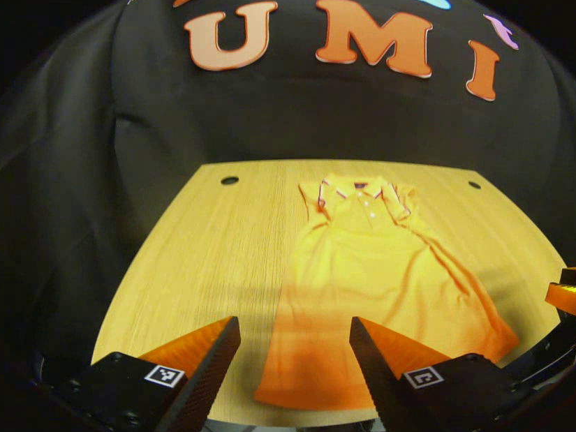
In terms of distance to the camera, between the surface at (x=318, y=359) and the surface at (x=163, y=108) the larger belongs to the surface at (x=163, y=108).
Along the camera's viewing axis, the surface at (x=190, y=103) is 62.1 cm out.
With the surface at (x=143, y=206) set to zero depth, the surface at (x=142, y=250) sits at -33.7 cm.
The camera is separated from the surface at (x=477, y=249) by 35.8 cm.
